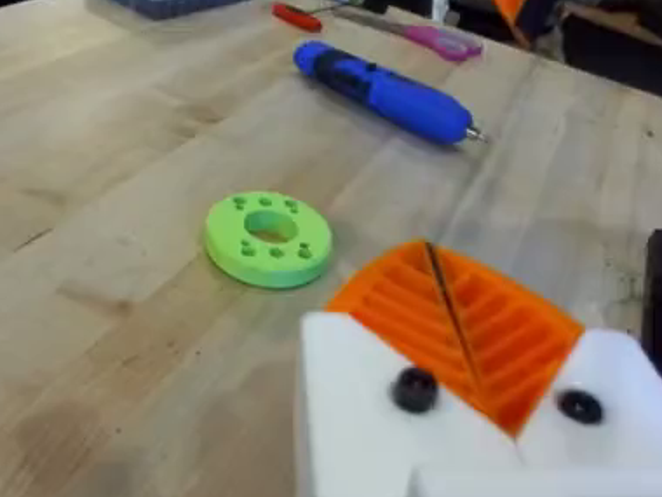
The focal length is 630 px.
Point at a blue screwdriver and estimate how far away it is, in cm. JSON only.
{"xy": [384, 89], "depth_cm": 62.8}
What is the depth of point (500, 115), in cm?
71.3
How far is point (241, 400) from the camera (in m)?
0.345
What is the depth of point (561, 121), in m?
0.730
